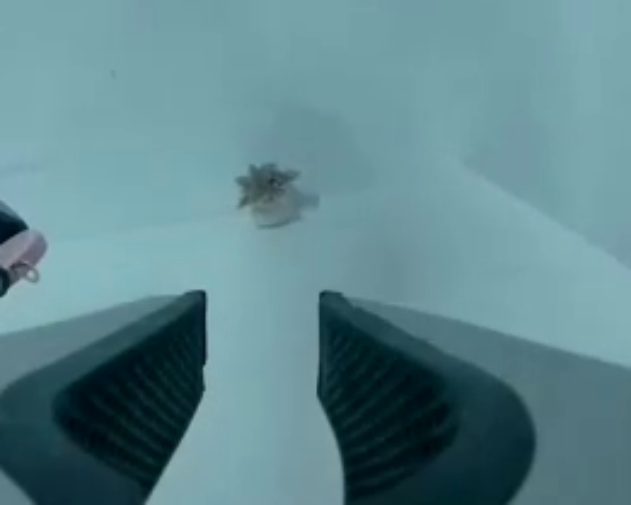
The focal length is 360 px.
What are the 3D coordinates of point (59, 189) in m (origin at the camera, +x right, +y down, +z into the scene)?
(-0.429, -0.079, 0.527)

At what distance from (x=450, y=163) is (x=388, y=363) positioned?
22.85 inches

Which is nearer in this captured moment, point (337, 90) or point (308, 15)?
point (308, 15)

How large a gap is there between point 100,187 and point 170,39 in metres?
0.271

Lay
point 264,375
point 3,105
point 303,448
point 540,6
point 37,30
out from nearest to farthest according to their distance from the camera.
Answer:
point 303,448 < point 264,375 < point 37,30 < point 3,105 < point 540,6

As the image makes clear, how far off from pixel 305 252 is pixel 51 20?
516mm

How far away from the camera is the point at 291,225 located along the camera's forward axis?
0.530 m

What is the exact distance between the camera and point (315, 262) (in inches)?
17.67

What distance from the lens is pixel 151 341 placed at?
0.085m

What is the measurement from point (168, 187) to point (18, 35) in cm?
35.6

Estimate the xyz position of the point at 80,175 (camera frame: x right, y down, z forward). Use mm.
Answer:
(-383, -105, 520)

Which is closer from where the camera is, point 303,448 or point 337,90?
point 303,448

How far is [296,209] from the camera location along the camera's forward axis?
553 mm

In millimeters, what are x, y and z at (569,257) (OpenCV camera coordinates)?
(268, 21, 367)

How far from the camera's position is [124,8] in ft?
1.313

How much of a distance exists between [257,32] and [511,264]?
1.456 feet

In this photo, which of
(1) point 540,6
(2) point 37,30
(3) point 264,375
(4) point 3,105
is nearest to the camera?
(3) point 264,375

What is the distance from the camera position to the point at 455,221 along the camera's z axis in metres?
0.472

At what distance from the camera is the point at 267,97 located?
0.503 meters

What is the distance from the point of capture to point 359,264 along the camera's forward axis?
434mm

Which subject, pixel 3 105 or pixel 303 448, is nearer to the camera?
pixel 303 448

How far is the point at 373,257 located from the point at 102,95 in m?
0.456

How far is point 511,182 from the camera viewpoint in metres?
0.644
